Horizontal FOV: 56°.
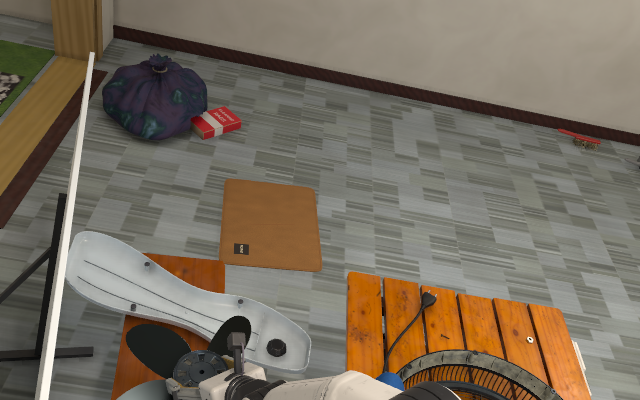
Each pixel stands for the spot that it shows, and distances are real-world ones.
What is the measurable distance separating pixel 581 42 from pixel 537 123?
0.564 metres

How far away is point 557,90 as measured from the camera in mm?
3737

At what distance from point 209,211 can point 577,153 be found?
2339 mm

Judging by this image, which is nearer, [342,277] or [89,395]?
[89,395]

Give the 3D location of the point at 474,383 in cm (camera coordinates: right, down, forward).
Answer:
(34.1, 40.5, 134.1)

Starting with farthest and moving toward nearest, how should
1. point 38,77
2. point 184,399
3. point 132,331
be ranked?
point 38,77 → point 132,331 → point 184,399

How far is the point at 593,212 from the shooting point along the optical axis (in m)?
3.257

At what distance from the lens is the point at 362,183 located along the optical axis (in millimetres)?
3035

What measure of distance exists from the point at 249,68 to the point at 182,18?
479 millimetres

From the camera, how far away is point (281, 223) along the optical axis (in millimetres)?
2679

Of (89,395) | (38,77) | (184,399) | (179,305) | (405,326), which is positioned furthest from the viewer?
(38,77)

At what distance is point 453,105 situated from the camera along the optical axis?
3.822 meters

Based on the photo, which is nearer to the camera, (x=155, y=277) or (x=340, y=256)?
(x=155, y=277)

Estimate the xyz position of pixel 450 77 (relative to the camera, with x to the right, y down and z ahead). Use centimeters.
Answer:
(79.8, -74.9, 371.4)

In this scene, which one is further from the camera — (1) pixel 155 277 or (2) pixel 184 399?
(1) pixel 155 277

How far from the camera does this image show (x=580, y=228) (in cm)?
312.0

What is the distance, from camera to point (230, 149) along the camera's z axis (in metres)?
3.027

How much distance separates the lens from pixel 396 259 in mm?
2662

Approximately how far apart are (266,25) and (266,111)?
1.862ft

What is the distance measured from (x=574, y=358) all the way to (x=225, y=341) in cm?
83.7

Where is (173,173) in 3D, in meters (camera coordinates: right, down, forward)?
(-0.675, -0.122, 2.798)

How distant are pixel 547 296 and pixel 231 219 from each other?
1.429m

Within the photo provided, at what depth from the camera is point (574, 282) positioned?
278.7 centimetres
